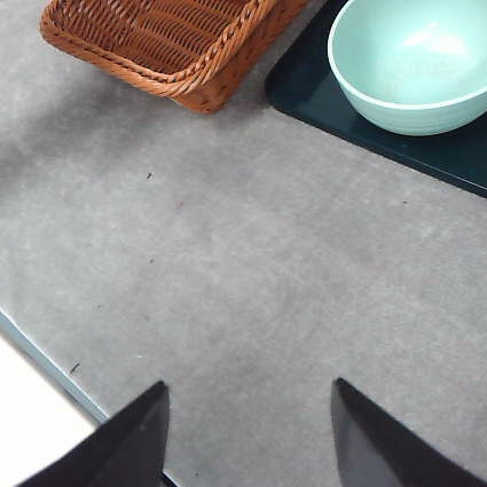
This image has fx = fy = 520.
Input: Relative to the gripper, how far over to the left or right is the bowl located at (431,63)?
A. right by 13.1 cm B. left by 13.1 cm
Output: A
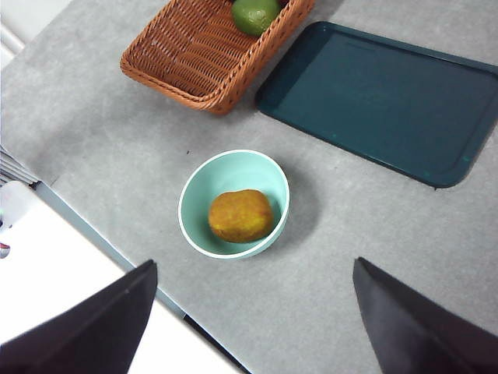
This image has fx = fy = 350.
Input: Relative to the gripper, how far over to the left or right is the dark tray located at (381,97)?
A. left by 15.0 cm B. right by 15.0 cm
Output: B
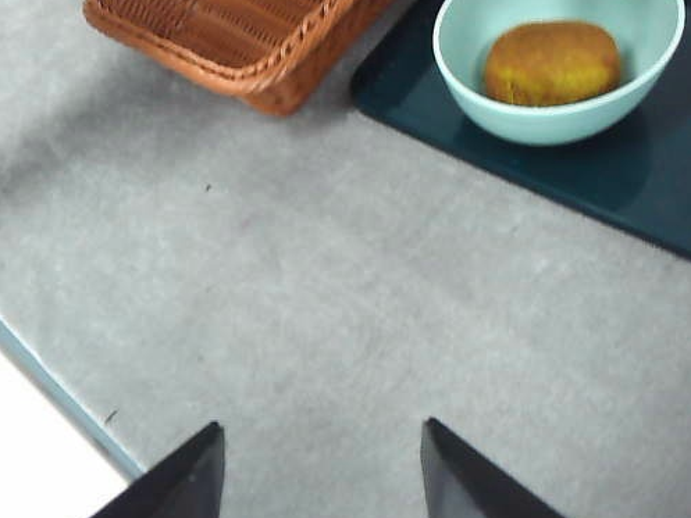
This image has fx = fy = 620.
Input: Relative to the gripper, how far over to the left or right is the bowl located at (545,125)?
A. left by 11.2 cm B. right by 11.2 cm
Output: B
